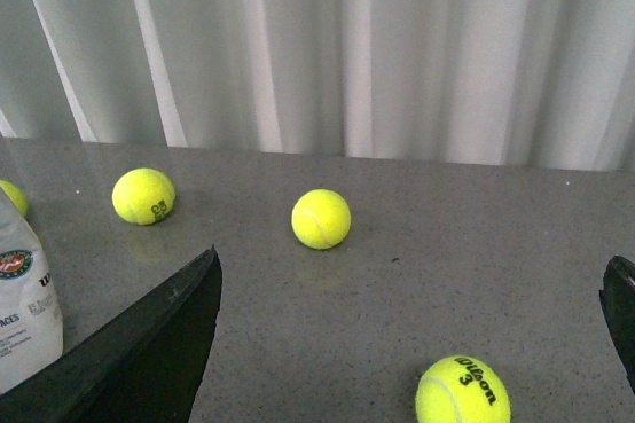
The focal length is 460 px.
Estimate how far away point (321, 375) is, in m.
0.38
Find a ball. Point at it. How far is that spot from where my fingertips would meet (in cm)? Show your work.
Where the fingertips would meet: at (403, 266), depth ≈ 10.0 cm
Ball: at (462, 398), depth ≈ 30.0 cm
Ahead = object depth - fingertip depth = 30.0 - 10.0 = 20.0 cm
Right of the fingertips ≈ 5.5 cm
Down from the fingertips ≈ 13.3 cm
Distance = sqrt(ahead^2 + right^2 + down^2) = sqrt(20.0^2 + 5.5^2 + 13.3^2) = 24.6 cm
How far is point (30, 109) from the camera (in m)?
0.76
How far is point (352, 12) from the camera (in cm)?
60.9
